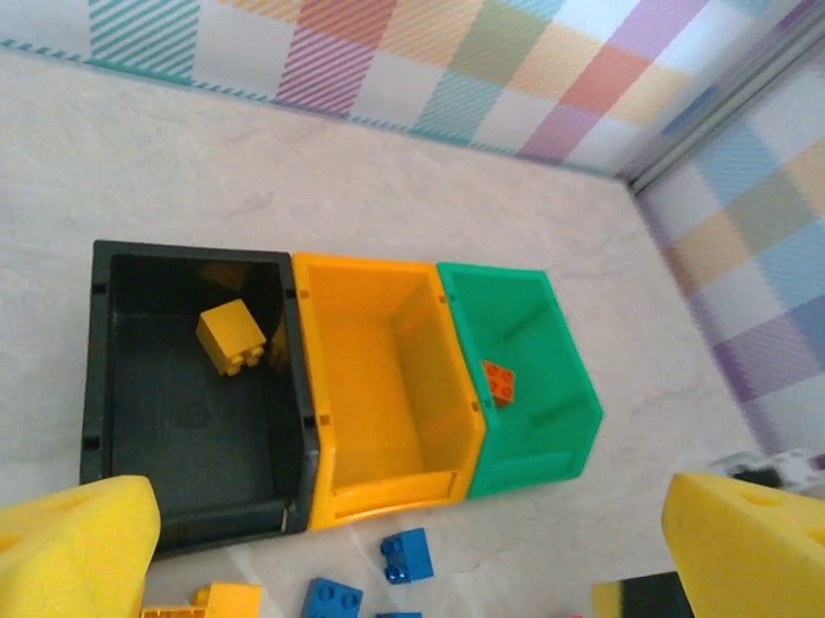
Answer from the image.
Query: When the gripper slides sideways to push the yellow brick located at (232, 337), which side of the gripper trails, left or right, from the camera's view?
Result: Right.
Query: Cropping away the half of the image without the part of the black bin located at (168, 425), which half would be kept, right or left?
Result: Left.
